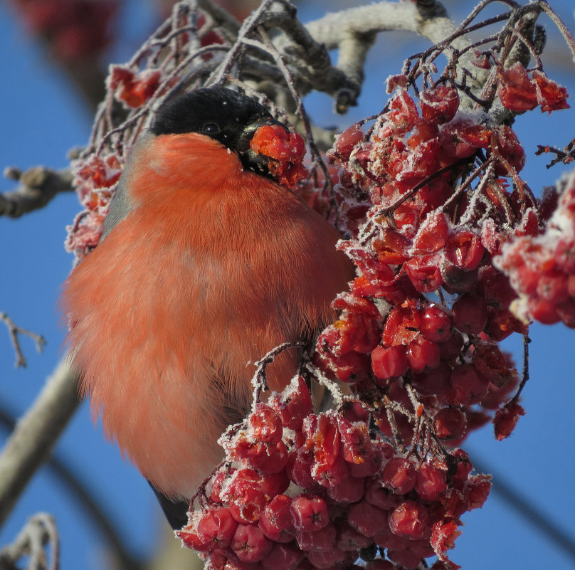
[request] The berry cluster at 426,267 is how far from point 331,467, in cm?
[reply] Straight line: 5.6cm.
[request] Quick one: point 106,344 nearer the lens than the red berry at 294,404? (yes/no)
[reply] no
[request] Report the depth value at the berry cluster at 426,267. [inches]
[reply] It's about 11.9in away.
